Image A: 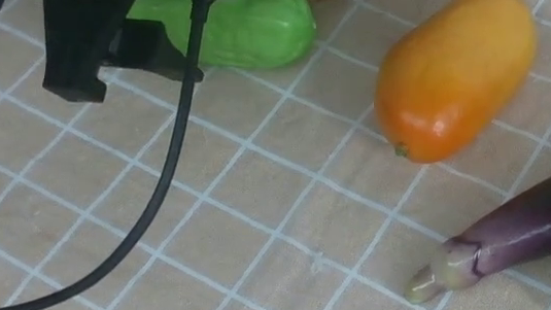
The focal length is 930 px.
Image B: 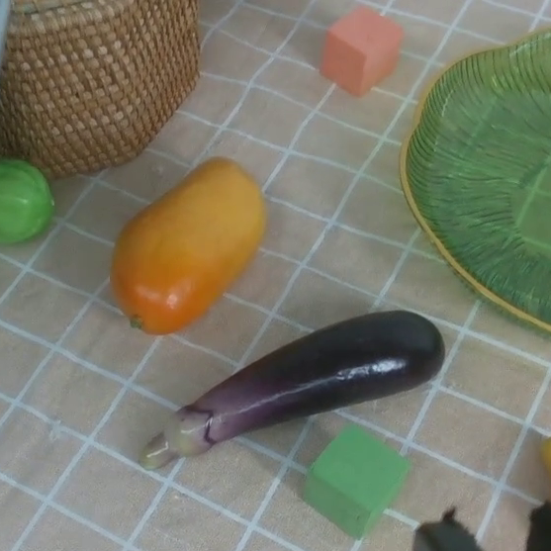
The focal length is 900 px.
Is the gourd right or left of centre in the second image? left
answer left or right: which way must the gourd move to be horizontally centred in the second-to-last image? left
